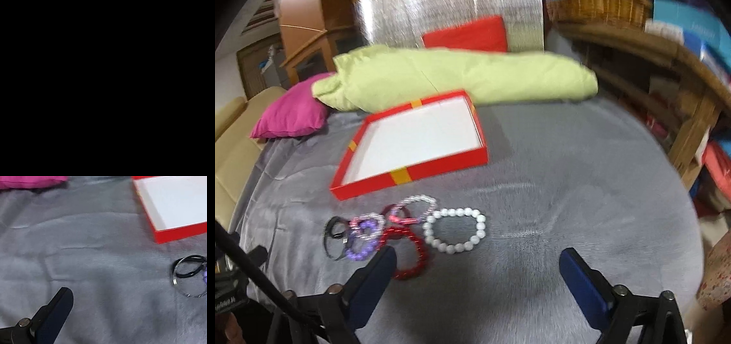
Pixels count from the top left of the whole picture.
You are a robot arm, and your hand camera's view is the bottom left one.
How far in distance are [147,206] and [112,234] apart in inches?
4.65

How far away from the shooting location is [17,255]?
33.4 cm

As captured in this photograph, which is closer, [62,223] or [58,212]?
[62,223]

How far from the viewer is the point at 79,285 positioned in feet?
0.828

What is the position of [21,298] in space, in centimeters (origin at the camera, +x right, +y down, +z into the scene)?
(-15.5, 7.3, 26.1)

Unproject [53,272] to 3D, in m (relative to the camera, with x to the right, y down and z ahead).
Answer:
(-0.093, 0.023, 0.280)

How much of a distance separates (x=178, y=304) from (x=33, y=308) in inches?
9.13

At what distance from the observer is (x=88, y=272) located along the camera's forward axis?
10.41 inches

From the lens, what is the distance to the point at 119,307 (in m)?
0.218

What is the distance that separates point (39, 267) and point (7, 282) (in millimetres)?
90

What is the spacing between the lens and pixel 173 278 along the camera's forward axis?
22.2 cm

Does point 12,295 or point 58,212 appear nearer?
point 12,295

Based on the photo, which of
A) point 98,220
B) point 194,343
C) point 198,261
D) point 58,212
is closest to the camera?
point 194,343

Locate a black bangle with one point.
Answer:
(188, 274)

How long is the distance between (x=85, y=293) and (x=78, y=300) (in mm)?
17

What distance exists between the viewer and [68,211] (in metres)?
0.405

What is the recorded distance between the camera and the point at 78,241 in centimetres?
31.8

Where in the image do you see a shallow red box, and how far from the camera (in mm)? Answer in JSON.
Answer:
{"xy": [205, 226], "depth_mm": 242}

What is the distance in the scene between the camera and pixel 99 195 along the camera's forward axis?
437 mm
